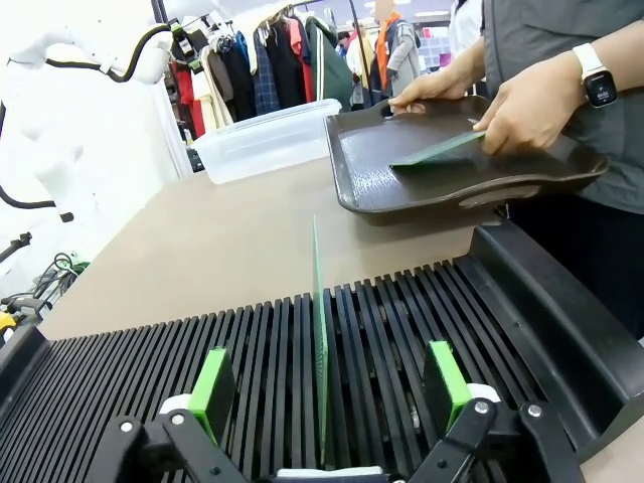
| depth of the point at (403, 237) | 360 mm |
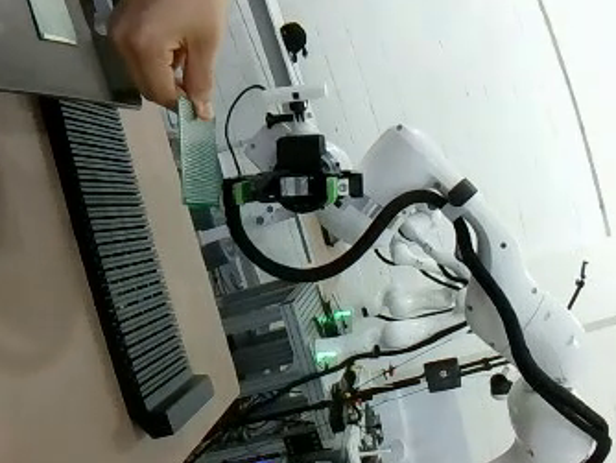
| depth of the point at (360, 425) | 2728 mm |
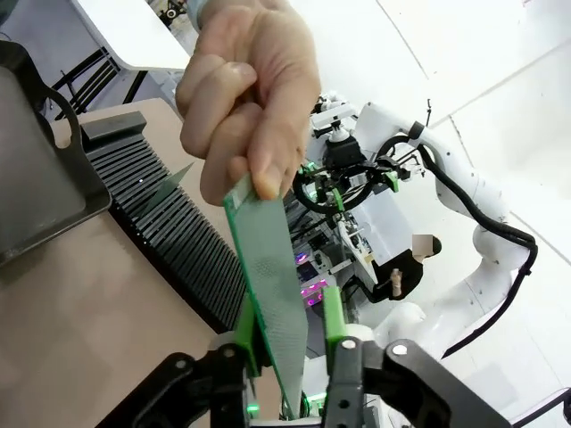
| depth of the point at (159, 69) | 902 mm |
